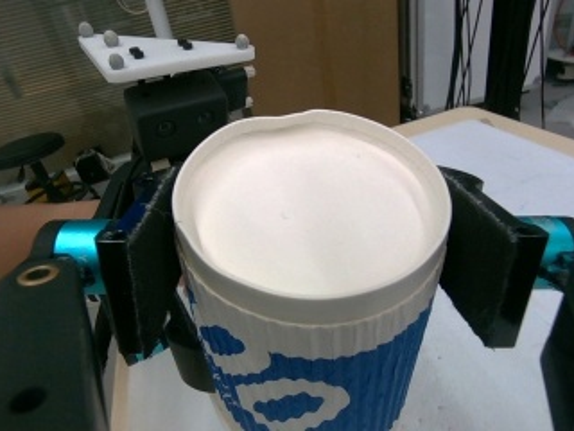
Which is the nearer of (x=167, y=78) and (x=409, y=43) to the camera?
(x=167, y=78)

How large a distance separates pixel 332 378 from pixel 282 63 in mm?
1856

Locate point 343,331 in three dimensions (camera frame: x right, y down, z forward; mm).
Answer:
(11, 22, 76)

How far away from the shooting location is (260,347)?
3.16 inches

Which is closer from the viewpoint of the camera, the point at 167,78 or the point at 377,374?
the point at 377,374

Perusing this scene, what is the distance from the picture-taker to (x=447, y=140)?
54.6cm

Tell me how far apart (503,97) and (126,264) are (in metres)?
1.50

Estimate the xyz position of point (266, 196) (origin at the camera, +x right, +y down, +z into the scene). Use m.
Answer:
(-0.005, -0.004, 0.092)

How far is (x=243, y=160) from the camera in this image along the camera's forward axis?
3.90 inches

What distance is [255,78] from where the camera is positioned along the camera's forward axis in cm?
180.9

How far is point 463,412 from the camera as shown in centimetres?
23.3

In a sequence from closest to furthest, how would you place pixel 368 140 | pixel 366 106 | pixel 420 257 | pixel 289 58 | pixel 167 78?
pixel 420 257 < pixel 368 140 < pixel 167 78 < pixel 289 58 < pixel 366 106

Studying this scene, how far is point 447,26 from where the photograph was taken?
70.69 inches

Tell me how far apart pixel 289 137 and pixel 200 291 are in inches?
1.85

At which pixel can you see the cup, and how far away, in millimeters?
(309, 223), 87 millimeters

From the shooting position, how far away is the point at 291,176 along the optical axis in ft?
0.31

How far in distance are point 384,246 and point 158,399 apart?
0.26 metres

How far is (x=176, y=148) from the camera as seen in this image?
0.582 ft
